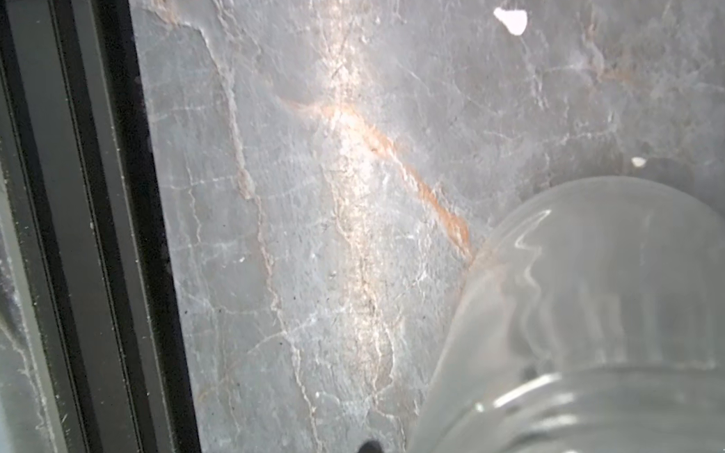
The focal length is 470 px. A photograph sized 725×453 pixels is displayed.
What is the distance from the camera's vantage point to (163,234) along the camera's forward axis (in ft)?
0.672

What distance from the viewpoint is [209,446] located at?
222mm

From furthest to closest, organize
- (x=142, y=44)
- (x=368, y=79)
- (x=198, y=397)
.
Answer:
(x=198, y=397), (x=142, y=44), (x=368, y=79)

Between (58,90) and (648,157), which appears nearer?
(648,157)

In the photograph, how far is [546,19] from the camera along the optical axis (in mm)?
130

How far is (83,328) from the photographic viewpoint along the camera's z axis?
0.747 ft

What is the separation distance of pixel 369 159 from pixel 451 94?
35 millimetres

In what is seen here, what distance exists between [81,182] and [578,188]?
7.50 inches

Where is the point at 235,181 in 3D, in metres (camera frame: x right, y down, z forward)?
(-0.045, -0.016, 0.184)

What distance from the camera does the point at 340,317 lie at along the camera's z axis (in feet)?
0.597

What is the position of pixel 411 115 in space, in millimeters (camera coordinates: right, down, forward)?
(17, -35, 153)

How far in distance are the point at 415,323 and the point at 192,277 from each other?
92 mm

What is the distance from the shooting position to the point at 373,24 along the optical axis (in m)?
0.150

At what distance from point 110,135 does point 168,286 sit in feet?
0.194

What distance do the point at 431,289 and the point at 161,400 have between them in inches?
5.13

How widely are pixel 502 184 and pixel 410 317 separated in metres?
0.057

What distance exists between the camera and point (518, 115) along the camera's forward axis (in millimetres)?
140

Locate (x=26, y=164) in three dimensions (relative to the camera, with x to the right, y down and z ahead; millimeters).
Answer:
(-131, -24, 215)

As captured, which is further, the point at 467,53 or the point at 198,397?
the point at 198,397

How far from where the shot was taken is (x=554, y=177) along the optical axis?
140 mm

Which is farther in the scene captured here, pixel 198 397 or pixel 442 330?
pixel 198 397

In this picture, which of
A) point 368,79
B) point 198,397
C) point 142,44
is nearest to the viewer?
point 368,79

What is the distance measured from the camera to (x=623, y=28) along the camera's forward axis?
0.401 ft
